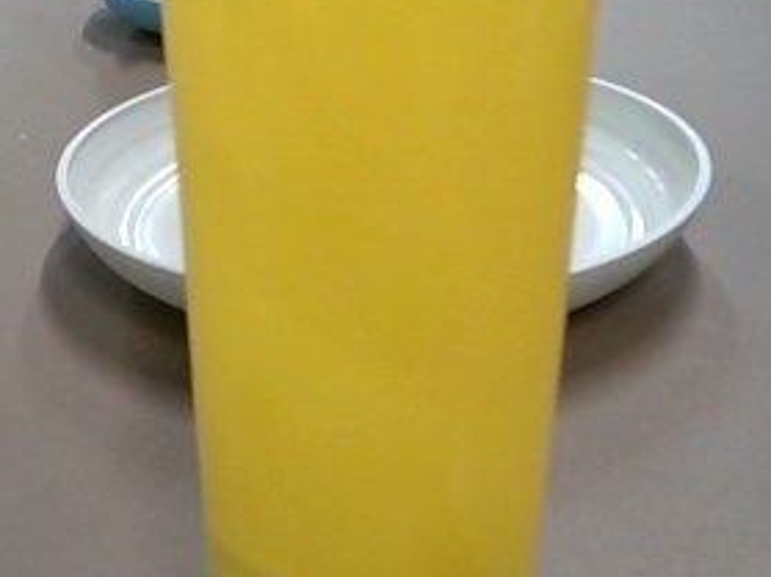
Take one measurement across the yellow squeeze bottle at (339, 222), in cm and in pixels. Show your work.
Real size ≈ 4.1 cm
Edge pixels: (183, 206), (567, 246)
Size in pixels = √((567 − 183)² + (246 − 206)²) = 386 px
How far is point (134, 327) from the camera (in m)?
0.29
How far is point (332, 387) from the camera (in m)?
0.11
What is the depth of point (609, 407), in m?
0.25
